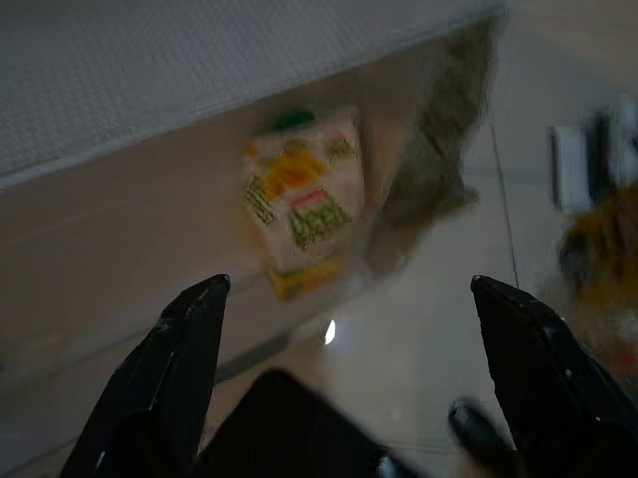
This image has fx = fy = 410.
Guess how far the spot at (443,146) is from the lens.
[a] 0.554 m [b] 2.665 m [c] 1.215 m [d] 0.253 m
[a]
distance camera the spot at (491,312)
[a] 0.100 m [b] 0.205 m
[a]
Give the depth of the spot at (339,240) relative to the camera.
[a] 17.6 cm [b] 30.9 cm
[b]
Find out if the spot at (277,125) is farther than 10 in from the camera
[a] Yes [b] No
[b]
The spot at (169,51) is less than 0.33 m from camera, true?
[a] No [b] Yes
[b]
